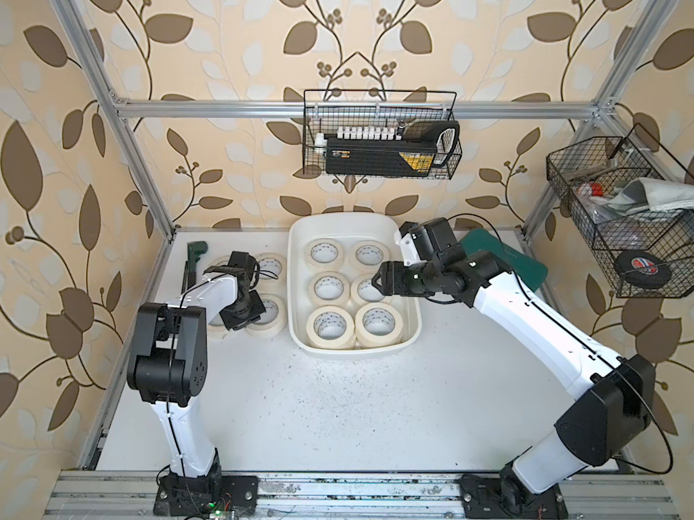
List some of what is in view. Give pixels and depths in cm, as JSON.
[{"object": "black yellow box", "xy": [415, 151], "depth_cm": 84.5}]
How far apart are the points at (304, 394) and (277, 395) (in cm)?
6.6
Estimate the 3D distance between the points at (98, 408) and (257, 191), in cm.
71.0
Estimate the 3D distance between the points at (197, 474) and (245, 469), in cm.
20.7
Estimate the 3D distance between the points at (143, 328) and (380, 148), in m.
0.61
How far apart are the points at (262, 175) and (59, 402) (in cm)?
73.6
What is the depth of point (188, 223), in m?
1.26
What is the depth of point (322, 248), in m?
1.16
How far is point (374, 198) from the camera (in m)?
1.18
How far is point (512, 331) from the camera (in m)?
0.53
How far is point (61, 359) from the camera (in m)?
0.78
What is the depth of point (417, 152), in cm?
84.4
